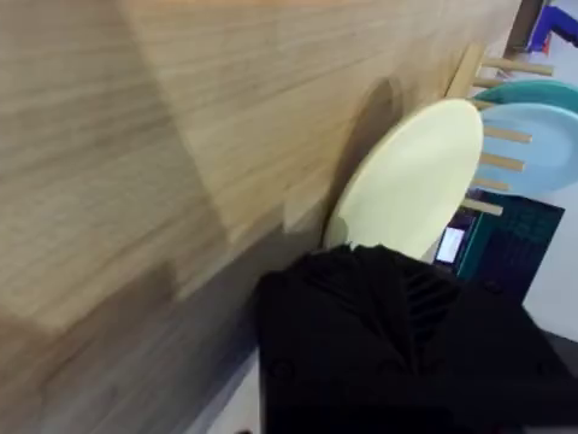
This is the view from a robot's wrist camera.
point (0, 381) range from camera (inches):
2.7
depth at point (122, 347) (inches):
3.7
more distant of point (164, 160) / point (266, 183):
point (266, 183)
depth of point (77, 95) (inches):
2.5
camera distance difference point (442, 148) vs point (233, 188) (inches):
3.2
